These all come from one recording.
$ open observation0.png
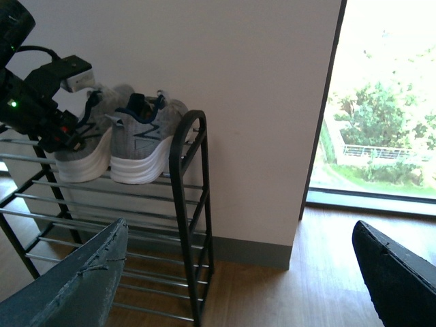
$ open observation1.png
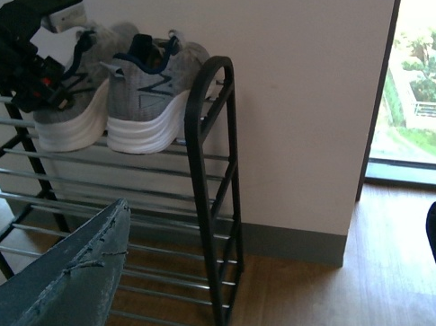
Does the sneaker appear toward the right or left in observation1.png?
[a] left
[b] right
[a]
